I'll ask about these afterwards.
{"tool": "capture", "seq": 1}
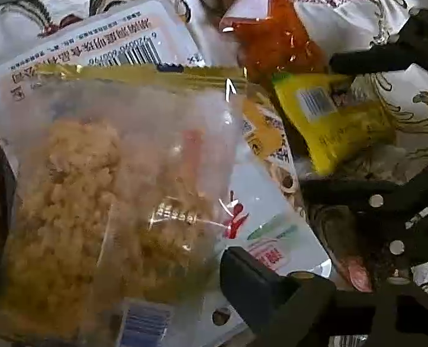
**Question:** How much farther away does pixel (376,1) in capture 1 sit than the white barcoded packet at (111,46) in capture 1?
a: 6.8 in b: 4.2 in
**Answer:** a: 6.8 in

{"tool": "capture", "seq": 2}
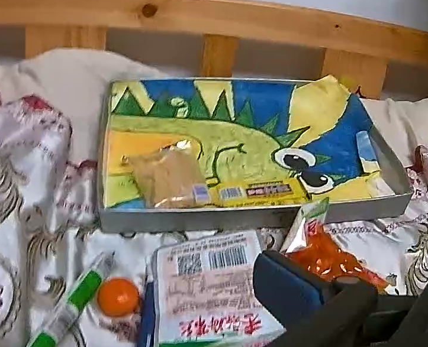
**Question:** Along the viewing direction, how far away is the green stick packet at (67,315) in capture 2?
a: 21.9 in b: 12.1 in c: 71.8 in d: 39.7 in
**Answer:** b: 12.1 in

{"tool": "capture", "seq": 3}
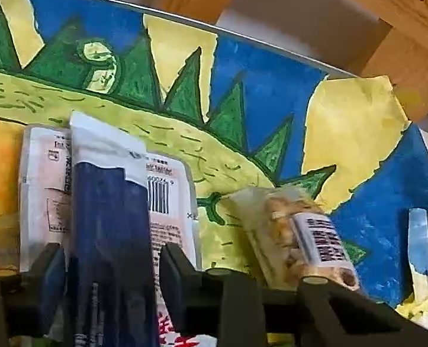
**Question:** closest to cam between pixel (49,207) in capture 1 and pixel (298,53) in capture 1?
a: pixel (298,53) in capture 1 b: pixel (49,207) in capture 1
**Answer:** b: pixel (49,207) in capture 1

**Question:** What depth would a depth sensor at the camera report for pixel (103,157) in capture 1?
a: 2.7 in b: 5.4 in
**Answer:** b: 5.4 in

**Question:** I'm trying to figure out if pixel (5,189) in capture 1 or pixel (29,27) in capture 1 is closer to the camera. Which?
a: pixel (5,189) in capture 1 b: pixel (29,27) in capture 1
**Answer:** a: pixel (5,189) in capture 1

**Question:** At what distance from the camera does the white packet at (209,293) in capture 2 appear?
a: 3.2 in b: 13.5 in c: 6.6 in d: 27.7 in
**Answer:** b: 13.5 in

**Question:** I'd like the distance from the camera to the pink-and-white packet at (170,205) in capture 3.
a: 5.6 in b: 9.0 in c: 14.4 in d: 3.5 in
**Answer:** b: 9.0 in

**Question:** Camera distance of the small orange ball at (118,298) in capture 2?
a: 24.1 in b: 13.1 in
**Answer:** b: 13.1 in

